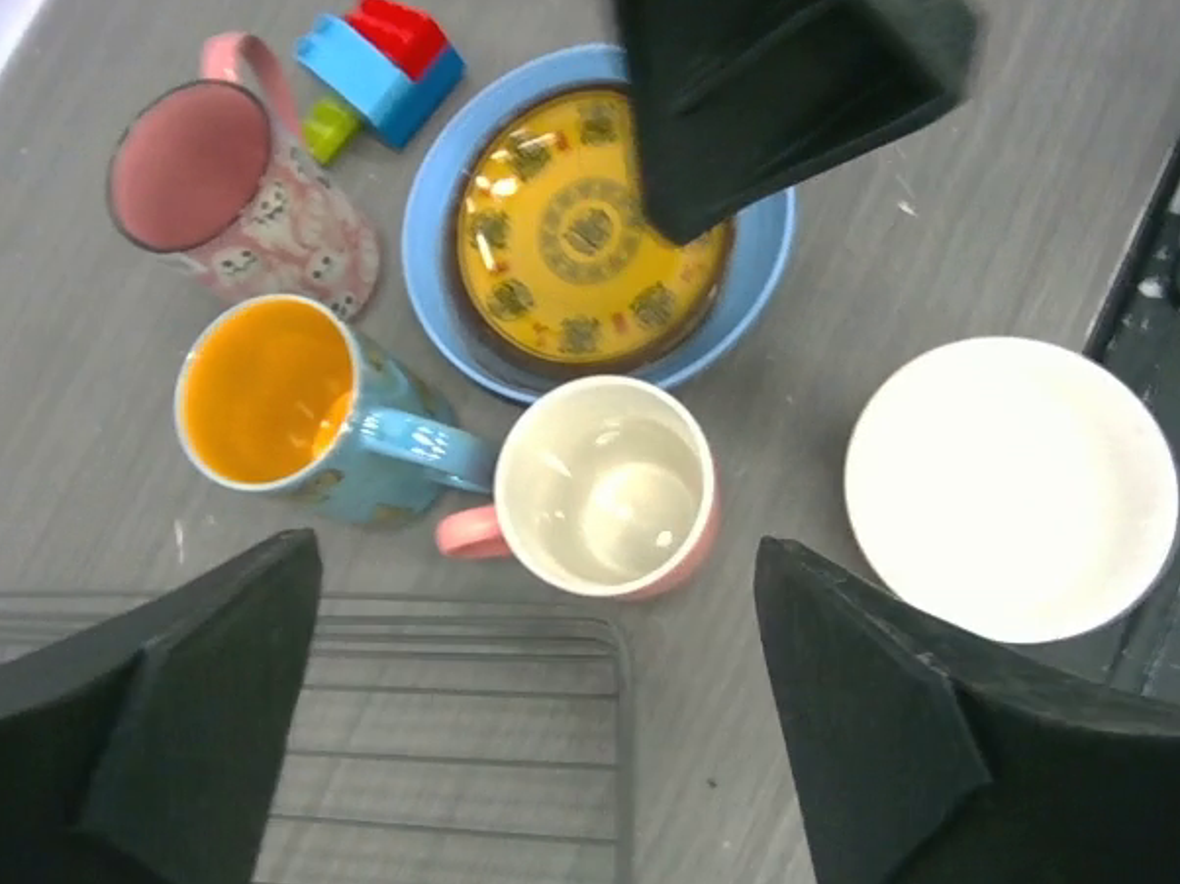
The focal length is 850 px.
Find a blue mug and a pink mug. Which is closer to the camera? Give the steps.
Blue mug: at (361, 426), depth ≈ 33.8 cm
Pink mug: at (228, 200), depth ≈ 37.4 cm
Depths: 33.8 < 37.4
Closer to the camera: blue mug
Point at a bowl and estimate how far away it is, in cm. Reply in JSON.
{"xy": [581, 67], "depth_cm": 44.5}
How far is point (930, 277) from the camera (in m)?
0.40
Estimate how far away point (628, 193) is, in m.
0.42
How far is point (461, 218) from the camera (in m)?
0.44
